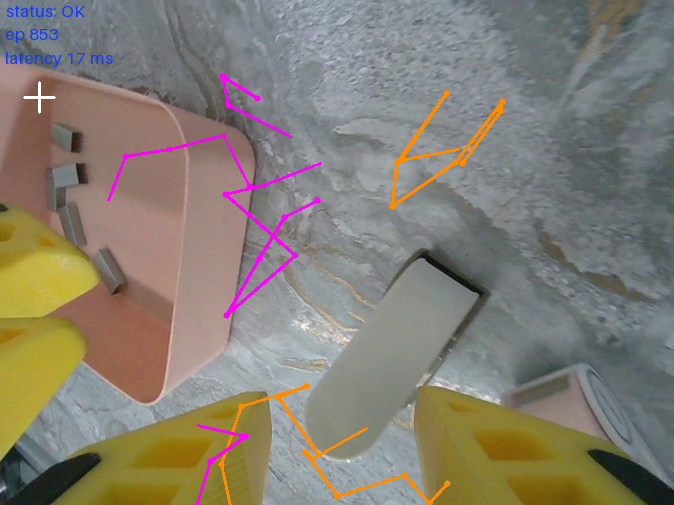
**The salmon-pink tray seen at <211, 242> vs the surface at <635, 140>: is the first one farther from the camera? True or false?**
true

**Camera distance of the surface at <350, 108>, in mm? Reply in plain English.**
About 156 millimeters from the camera.

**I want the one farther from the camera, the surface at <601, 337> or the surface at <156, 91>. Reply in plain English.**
Looks like the surface at <156, 91>.

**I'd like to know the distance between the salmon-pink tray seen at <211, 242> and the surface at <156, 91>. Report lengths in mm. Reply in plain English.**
About 98 millimeters, straight-line.

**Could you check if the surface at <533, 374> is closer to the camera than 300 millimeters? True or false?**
true

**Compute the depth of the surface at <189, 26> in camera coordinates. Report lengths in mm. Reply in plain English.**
Looks like 189 millimeters.

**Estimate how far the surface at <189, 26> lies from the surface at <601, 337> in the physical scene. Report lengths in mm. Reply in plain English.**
About 210 millimeters, straight-line.

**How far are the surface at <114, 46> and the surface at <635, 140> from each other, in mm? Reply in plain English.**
That's roughly 241 millimeters.

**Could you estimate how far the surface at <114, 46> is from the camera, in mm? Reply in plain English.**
I'd say 218 millimeters.

